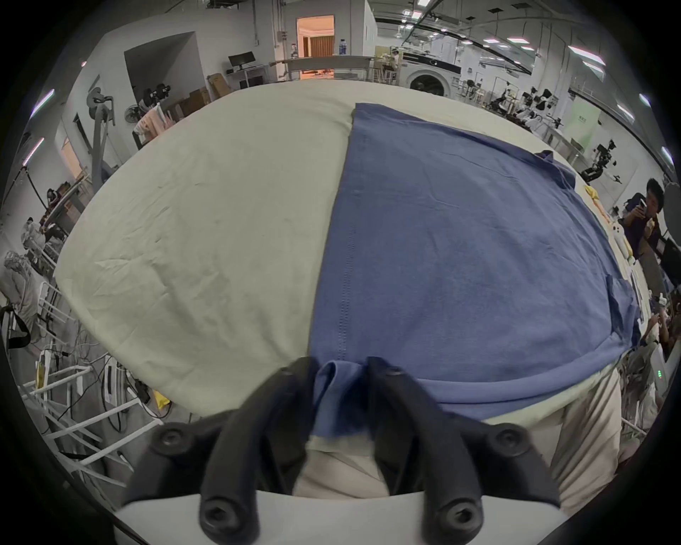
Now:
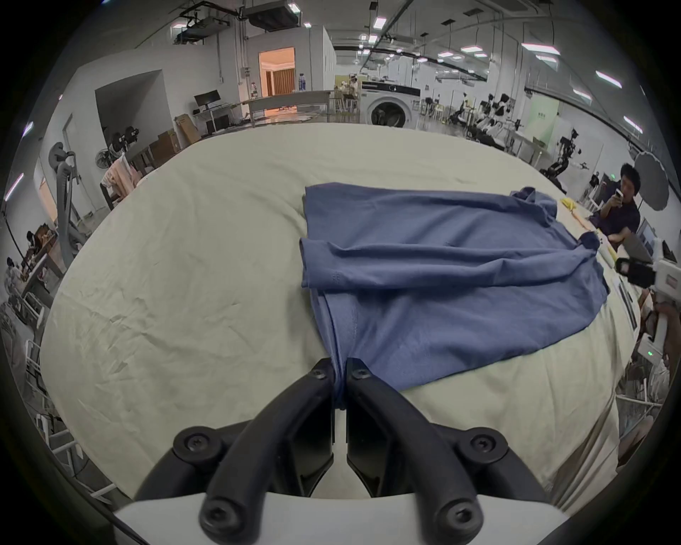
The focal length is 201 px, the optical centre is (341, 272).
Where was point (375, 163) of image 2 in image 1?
[411, 107]
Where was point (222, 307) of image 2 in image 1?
[274, 162]
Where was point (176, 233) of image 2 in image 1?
[229, 132]
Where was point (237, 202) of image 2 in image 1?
[289, 114]
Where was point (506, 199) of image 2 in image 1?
[527, 151]
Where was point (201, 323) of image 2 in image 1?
[251, 172]
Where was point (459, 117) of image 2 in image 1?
[500, 105]
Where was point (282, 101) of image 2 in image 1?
[319, 63]
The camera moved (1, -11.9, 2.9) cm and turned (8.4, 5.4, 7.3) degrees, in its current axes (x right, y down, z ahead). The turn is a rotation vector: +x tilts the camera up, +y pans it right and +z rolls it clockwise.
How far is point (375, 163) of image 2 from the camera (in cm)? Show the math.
Match in image 1: (411, 107)
Lens distortion: too large to triangulate
Depth by eye ≈ 39.9 cm
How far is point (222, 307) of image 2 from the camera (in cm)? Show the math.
Match in image 1: (274, 162)
Lens distortion: too large to triangulate
Depth by eye ≈ 17.9 cm
